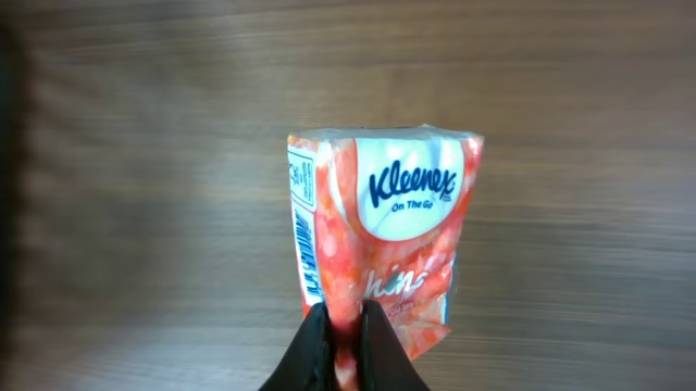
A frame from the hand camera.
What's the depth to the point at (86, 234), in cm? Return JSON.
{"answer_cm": 26.8}
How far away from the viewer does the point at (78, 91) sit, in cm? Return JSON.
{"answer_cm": 27.2}
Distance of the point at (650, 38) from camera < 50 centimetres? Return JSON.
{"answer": true}
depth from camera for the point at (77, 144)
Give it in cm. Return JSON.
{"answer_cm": 27.1}
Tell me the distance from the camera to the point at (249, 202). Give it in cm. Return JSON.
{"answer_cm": 25.6}
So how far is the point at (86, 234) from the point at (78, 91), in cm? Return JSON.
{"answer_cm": 11.1}
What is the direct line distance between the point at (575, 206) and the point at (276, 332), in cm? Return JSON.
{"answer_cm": 22.2}
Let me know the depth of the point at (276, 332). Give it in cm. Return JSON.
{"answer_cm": 25.1}
